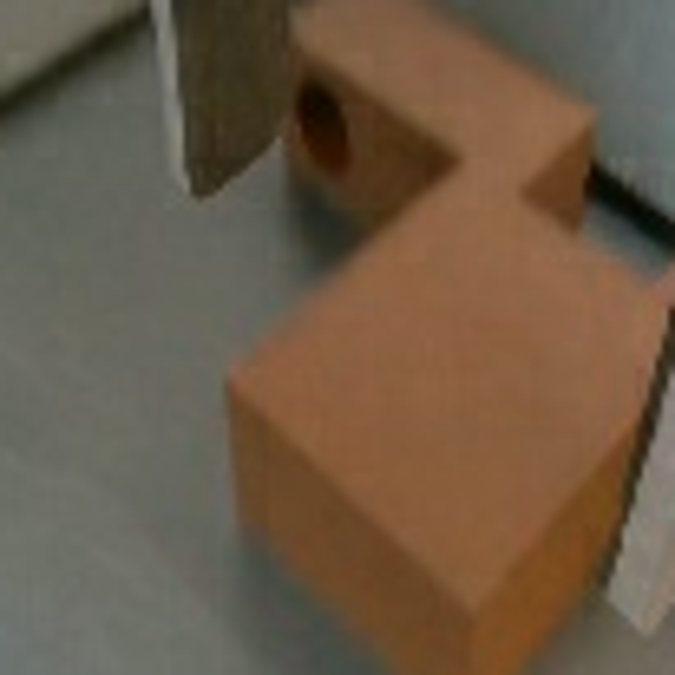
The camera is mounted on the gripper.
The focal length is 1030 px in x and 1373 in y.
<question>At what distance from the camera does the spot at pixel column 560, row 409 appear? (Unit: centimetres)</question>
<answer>Maybe 18.3 centimetres.</answer>
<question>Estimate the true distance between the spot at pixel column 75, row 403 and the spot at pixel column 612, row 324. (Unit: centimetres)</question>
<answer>Around 11.5 centimetres, point to point.</answer>
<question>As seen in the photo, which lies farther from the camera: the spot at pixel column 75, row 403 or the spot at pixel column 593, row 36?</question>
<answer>The spot at pixel column 593, row 36.</answer>
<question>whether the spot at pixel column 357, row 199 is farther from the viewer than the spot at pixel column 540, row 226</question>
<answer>yes</answer>
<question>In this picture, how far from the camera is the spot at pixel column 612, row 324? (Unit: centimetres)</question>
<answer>I'd estimate 19.6 centimetres.</answer>
